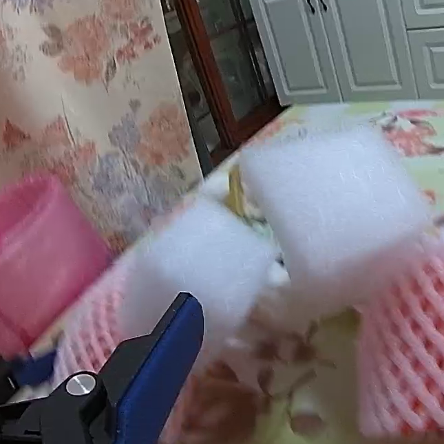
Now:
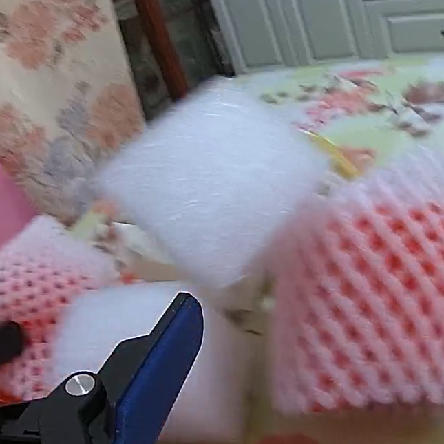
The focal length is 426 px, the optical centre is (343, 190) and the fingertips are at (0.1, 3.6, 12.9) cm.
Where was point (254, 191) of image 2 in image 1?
[357, 226]
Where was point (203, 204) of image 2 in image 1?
[314, 234]
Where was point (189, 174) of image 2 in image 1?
[304, 206]
